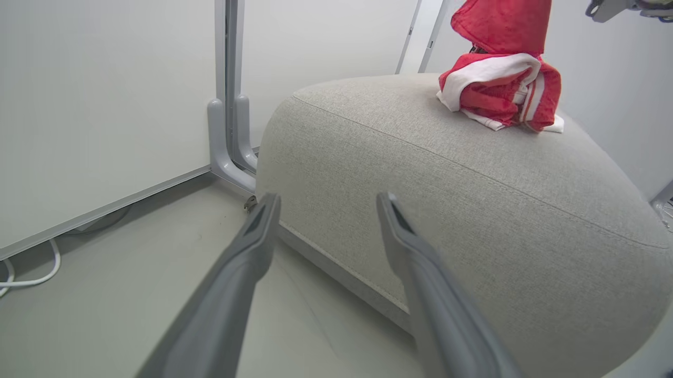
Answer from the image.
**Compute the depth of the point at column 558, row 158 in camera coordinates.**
29.9 centimeters

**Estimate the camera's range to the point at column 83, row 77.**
35.8 centimeters

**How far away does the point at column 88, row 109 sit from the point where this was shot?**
38.0 centimeters

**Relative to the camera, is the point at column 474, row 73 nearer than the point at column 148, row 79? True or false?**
true

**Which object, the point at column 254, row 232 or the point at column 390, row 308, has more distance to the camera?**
the point at column 390, row 308

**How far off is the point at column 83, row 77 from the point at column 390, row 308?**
57.4 centimeters

